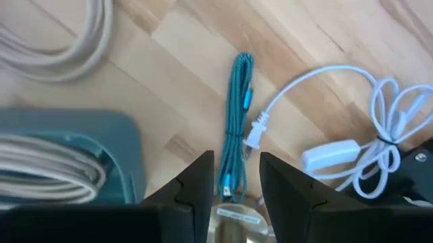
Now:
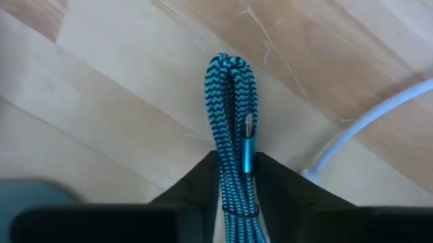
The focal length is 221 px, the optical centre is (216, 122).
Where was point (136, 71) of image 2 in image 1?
[187, 54]
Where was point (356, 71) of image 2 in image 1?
[285, 64]
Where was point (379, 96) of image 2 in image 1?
[294, 76]
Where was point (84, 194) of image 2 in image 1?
[138, 123]
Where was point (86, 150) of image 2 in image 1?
[148, 94]
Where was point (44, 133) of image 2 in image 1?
[126, 83]
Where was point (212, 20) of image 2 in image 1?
[227, 35]
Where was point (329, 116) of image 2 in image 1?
[274, 84]
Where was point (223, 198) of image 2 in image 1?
[223, 120]
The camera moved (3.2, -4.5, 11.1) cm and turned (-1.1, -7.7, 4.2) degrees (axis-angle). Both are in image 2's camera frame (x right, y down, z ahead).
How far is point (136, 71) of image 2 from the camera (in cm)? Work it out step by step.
Match in image 1: (187, 54)
Lens distortion: small
Without the rotation = (187, 54) rotated by (1.1, 7.7, -4.2) degrees = (212, 51)
Shift in x = 212 - 136 = 76 px
Pixels from centre = 212 - 216 = -4 px
Depth = (focal length * move right - pixels from centre * move ahead) / shift = (221 * 3.2 - (-4) * 11.1) / 76 = (707.2 - (-44.4)) / 76 = 751.6 / 76 = 9.9 cm
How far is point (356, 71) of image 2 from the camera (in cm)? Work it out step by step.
Match in image 1: (285, 64)
Lens distortion: small
Without the rotation = (285, 64) rotated by (1.1, 7.7, -4.2) degrees = (315, 50)
Shift in x = 315 - 356 = -41 px
Pixels from centre = 315 - 216 = 99 px
Depth = (focal length * move right - pixels from centre * move ahead) / shift = (221 * 3.2 - 99 * 11.1) / (-41) = (707.2 - 1098.9) / (-41) = -391.7 / (-41) = 9.6 cm
